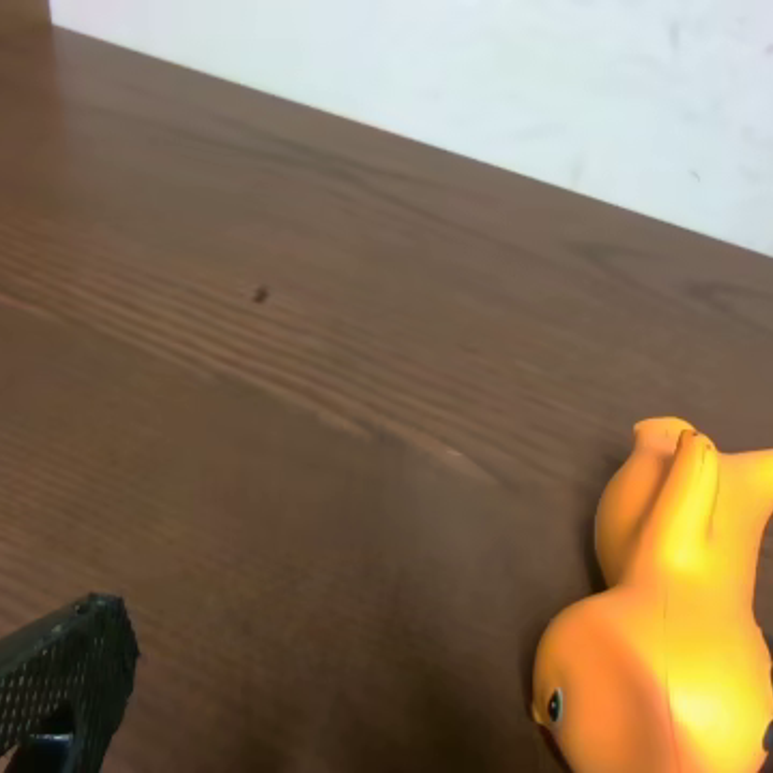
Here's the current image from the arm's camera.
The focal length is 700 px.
- How far is the orange plastic toy laterally from where the fingertips are in centimetres? A rough figure will do. Positive means right.
= 5
- From what the wrist cam shows, up or down to be dead-on the orange plastic toy?
= down
- What's the approach-axis offset to the orange plastic toy from the fingertips in centimetres? A rough figure will do.
= 6
